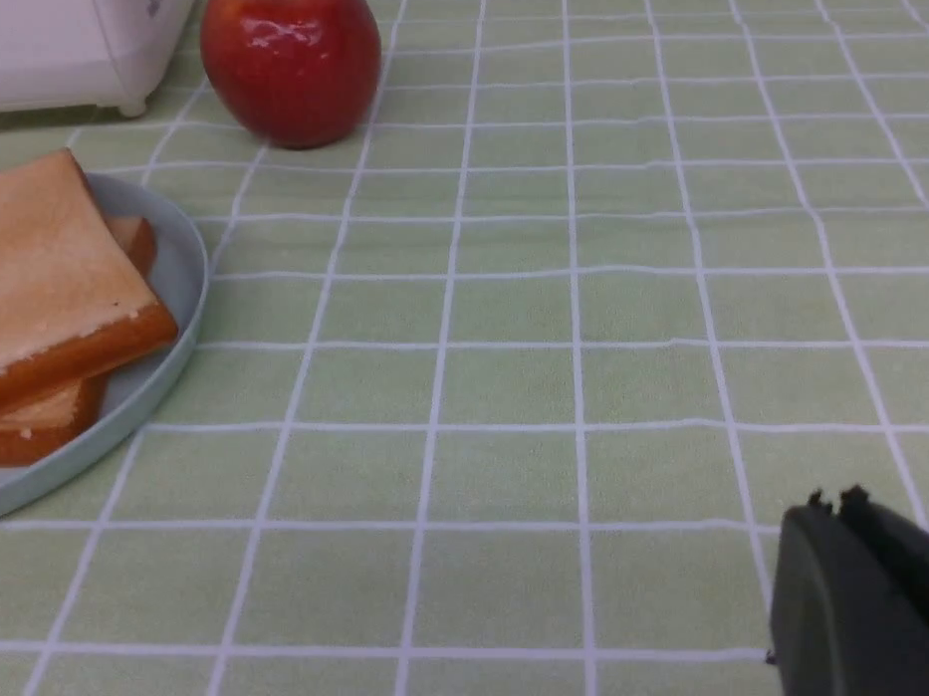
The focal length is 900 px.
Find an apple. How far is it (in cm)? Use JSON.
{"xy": [292, 47], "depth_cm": 37.6}
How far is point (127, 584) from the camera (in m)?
0.257
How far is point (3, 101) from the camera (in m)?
0.419
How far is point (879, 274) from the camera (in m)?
0.334
